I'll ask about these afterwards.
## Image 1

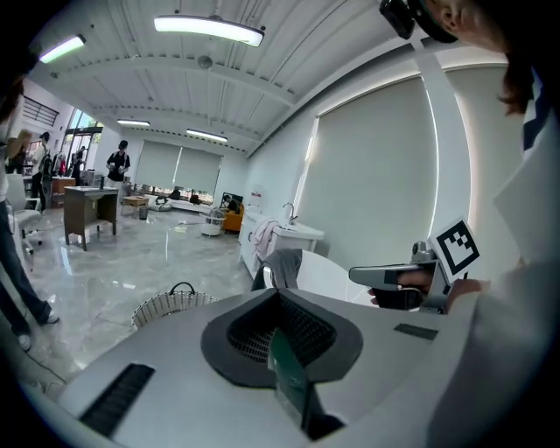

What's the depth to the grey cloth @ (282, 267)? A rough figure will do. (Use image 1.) About 78cm.
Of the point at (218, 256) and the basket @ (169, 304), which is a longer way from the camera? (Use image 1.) The point at (218, 256).
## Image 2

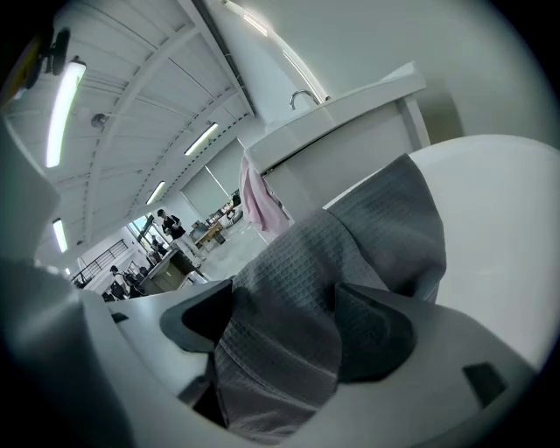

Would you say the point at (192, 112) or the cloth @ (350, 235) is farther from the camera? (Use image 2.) The point at (192, 112).
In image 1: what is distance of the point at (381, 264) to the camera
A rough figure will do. About 84cm.
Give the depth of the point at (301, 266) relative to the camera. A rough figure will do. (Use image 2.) About 9cm.
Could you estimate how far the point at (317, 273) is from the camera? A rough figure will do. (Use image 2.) About 9cm.
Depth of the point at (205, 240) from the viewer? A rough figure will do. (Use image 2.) About 353cm.
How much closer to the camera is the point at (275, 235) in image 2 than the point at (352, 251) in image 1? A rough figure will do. 69cm.
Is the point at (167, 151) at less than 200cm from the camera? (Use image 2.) Nope.
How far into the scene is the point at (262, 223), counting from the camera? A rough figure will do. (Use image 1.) About 114cm.
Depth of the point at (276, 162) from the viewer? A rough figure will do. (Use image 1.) About 256cm.
